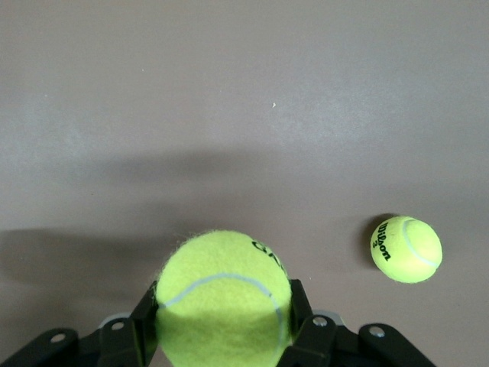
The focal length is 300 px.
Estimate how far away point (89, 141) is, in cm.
34.1
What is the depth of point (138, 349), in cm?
9.9
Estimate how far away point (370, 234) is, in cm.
34.2
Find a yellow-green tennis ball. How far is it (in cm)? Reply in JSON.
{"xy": [225, 293], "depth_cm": 11.4}
